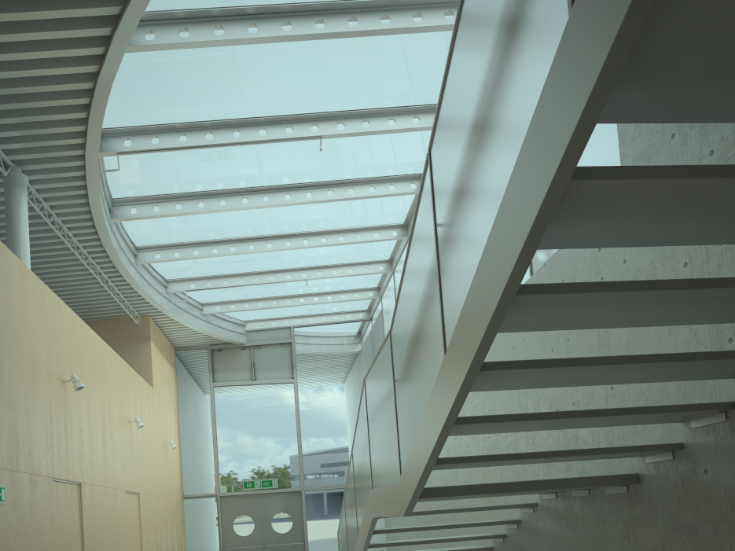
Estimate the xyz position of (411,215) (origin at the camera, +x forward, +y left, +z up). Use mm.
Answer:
(11670, -716, 904)

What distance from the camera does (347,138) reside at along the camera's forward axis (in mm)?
9124

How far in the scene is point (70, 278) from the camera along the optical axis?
35.3ft

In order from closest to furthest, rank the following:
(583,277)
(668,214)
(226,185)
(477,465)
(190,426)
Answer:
(668,214) → (477,465) → (583,277) → (226,185) → (190,426)

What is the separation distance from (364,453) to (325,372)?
10.1 meters

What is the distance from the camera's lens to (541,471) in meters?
5.83

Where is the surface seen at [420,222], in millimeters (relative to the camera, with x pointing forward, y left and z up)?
(3602, -269, 250)

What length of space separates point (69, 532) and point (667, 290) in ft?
22.3

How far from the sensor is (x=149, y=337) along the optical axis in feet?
42.8

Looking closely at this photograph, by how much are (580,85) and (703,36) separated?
11.1 inches

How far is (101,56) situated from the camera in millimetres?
6341

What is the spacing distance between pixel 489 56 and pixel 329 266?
10980 millimetres

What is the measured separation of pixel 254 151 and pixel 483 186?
6.85 m

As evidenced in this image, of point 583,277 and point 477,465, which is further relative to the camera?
point 583,277

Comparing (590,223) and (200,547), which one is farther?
(200,547)

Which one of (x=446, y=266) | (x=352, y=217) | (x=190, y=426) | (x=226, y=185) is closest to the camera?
(x=446, y=266)

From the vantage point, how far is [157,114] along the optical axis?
801 centimetres

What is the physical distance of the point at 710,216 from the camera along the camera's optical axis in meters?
2.30

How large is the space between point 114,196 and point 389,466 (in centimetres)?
648

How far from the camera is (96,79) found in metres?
6.52

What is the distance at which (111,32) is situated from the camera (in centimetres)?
600

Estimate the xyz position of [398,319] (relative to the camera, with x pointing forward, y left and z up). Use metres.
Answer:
(4.25, -0.20, -0.27)
